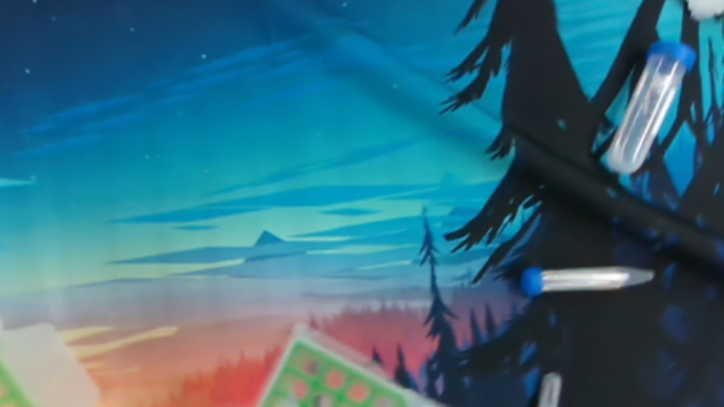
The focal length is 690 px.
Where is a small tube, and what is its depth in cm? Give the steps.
Pixel: (669, 63)
Opposite edges: (631, 99), (664, 115)
Apparent span = √((664 − 631)² + (115 − 99)²) = 37 px
Actual span ≈ 2.8 cm
Distance = focal length × actual span ÷ apparent span = 690 × 2.8 ÷ 37 = 52.2 cm
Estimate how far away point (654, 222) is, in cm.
55.9
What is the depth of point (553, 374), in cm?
58.1
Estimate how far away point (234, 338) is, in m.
0.59
